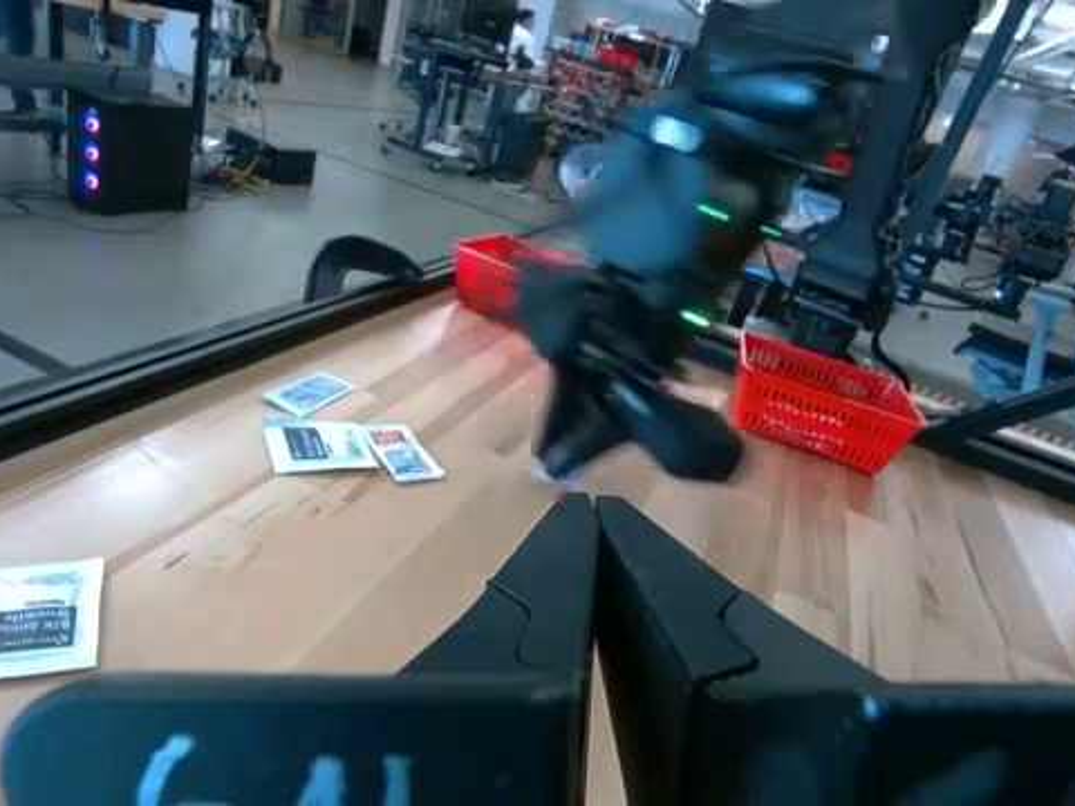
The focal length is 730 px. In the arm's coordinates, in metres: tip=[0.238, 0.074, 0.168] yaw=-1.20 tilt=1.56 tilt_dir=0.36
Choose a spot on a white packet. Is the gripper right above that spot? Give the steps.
White packet: at (16, 619)
Where the gripper would land: below the image
Error right in the image ≈ -0.166 m
Error up in the image ≈ 0.122 m
Image right, in the arm's axes = (cos(yaw), sin(yaw)) = (cos(-1.20), sin(-1.20)) = (0.362, -0.932)
Image up, in the arm's axes = (-sin(yaw), cos(yaw)) = (0.932, 0.362)
Move = error right * image right + error up * image up = -0.166 * (0.362, -0.932) + 0.122 * (0.932, 0.362) = (0.054, 0.199) m
Target = tip + move = (0.238, 0.074) + (0.054, 0.199) = (0.292, 0.273) m
Distance to move = sqrt(0.054^2 + 0.199^2) = 0.206 m
Lined up (within 0.02 m)? 0.206 >= 0.02, so no
